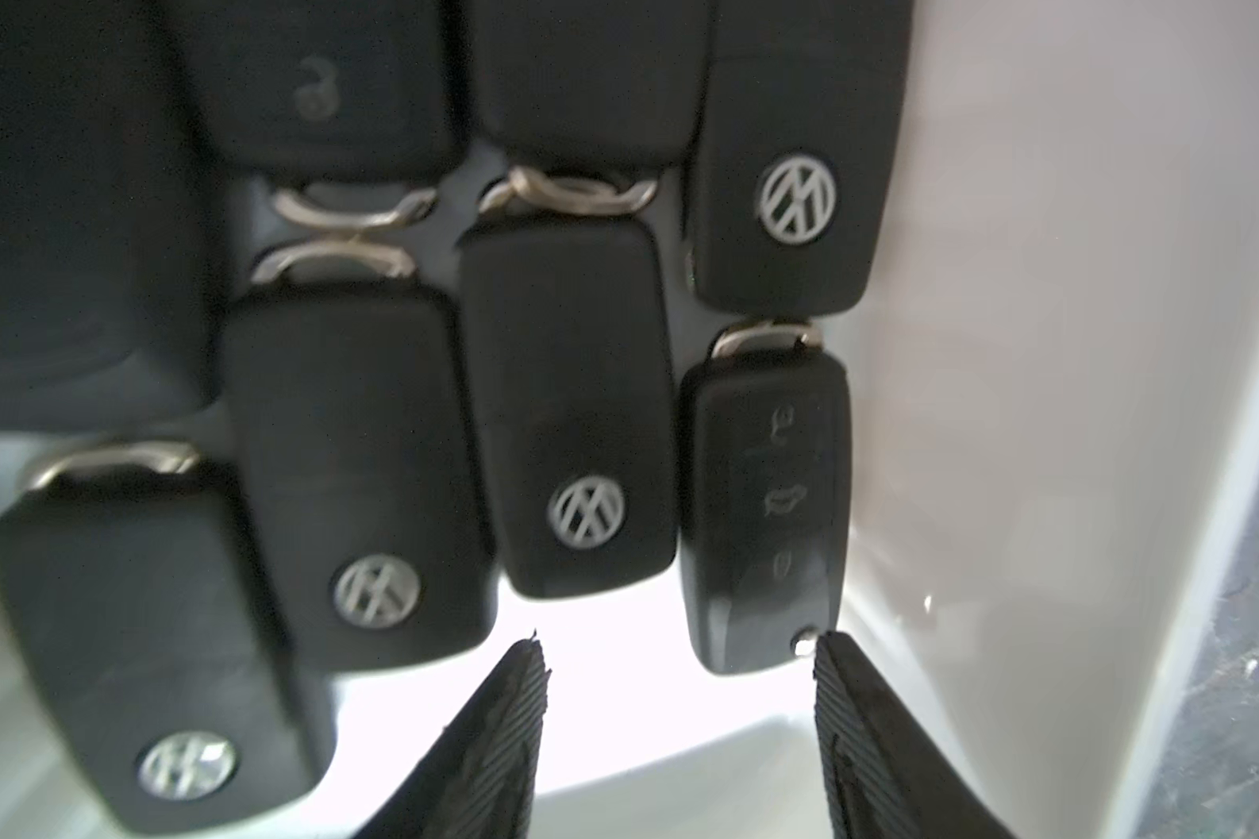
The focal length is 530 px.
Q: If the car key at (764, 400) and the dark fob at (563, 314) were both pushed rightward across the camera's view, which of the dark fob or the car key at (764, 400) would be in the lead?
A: the car key
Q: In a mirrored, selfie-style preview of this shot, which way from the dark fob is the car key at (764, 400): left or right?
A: left
